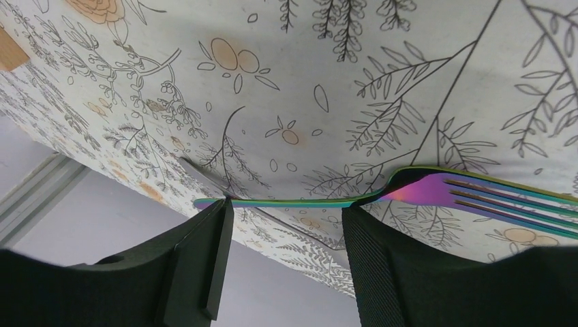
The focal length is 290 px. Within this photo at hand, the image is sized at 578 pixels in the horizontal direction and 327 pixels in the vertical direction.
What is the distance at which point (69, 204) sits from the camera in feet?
1.216

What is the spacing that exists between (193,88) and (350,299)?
276 mm

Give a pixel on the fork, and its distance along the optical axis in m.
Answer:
(427, 189), 0.109 m

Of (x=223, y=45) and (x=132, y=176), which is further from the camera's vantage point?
(x=132, y=176)

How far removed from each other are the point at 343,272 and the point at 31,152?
395 millimetres

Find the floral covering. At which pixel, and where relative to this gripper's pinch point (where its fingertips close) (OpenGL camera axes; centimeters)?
[381,82], offset (2.9, 4.4, 6.3)

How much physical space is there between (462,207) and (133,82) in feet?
0.528

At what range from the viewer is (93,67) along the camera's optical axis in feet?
0.504

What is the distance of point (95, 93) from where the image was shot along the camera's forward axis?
0.179m

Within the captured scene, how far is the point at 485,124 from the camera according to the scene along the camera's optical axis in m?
0.082

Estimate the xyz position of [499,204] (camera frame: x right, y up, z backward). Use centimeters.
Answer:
(7.3, -1.3, -10.1)

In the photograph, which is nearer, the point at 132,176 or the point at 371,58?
the point at 371,58

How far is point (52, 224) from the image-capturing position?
35.6 centimetres

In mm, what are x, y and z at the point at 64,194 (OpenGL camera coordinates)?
(-293, -36, -376)

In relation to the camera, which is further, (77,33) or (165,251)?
(77,33)

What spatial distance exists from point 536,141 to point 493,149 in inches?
0.40

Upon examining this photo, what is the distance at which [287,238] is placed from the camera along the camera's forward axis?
22.6cm

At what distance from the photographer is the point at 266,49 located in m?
0.096

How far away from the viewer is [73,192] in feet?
1.241
